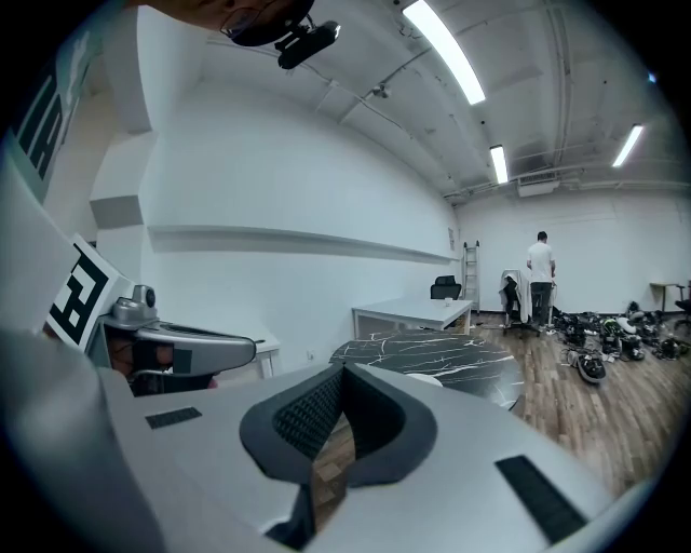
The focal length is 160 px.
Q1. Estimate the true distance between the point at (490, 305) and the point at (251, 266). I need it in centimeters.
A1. Roughly 506.2 centimeters.

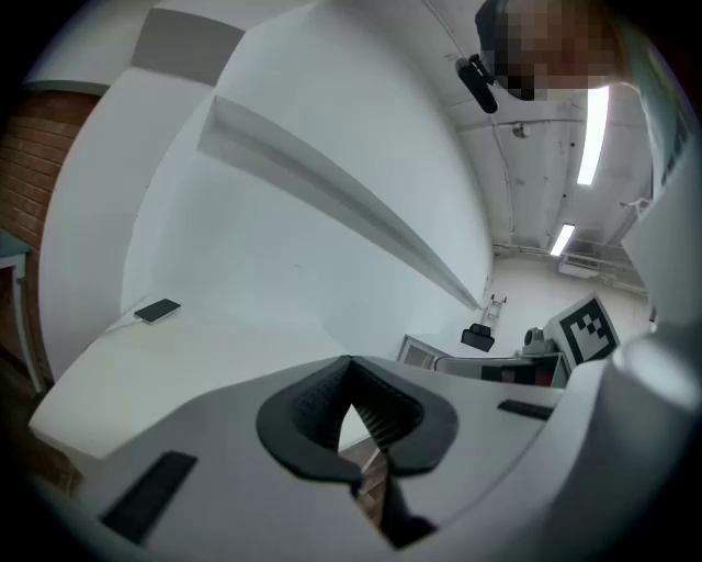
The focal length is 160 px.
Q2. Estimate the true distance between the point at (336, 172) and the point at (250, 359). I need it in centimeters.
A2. Roughly 73.9 centimeters.

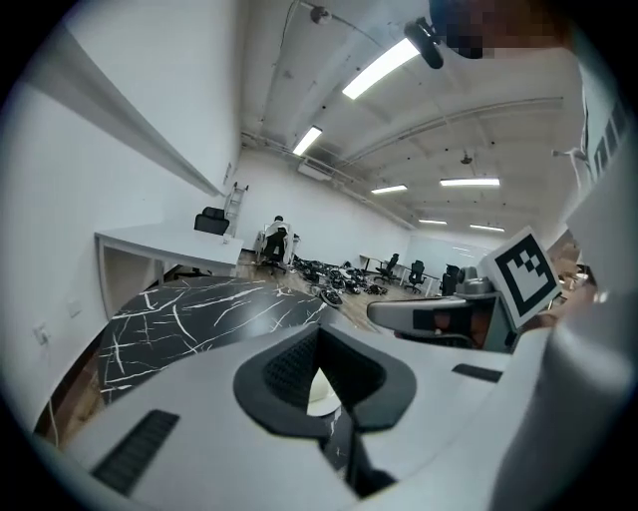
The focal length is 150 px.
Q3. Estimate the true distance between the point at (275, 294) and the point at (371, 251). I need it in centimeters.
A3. Roughly 606.0 centimeters.

